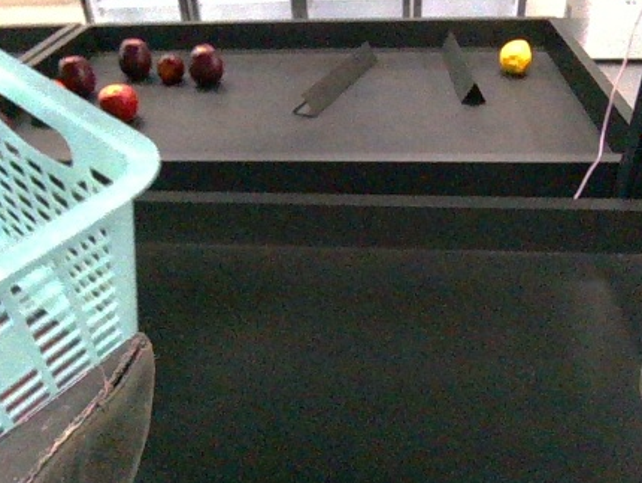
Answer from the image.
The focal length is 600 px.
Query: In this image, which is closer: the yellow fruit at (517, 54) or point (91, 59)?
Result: The yellow fruit at (517, 54)
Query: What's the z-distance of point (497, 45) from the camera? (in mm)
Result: About 1421 mm
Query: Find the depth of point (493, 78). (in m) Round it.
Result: About 1.26 m
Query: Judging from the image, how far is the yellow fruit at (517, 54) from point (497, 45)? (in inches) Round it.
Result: About 7 in
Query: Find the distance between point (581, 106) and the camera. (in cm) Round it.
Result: About 111 cm
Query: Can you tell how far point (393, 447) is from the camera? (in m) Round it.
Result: About 0.55 m
